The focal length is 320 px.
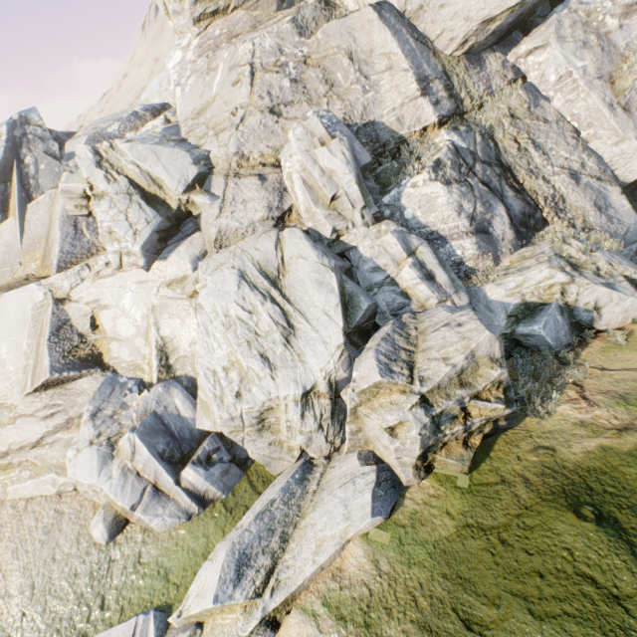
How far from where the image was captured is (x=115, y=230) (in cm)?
1094

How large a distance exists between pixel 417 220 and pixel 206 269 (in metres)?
6.88

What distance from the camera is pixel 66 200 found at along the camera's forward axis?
1223 cm

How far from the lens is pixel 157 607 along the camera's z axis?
684 centimetres

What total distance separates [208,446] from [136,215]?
8.05 meters

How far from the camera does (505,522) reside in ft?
17.6

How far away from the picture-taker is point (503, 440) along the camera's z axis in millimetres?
6660

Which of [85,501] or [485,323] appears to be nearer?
[485,323]

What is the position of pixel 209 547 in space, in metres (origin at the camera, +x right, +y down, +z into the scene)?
(-2.57, 5.41, 7.50)

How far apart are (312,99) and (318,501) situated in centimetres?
1286

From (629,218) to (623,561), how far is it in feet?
35.0

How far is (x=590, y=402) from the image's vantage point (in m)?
6.39

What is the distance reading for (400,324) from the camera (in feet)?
25.7

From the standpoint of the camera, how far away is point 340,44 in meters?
11.6

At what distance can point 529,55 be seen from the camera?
11.2 m

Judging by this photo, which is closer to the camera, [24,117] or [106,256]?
[106,256]

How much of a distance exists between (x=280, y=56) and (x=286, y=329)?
1108 centimetres

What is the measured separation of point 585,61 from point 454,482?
1398cm

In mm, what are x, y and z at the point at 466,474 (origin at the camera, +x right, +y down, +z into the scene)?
(2938, 3097, 6332)

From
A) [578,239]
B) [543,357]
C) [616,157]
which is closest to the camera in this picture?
[543,357]

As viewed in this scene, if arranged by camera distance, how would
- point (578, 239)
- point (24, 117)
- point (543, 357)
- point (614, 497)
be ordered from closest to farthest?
point (614, 497) → point (543, 357) → point (578, 239) → point (24, 117)

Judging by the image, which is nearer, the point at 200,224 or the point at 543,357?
the point at 543,357

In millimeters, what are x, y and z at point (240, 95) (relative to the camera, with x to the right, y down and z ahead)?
(-2923, -8358, 11914)
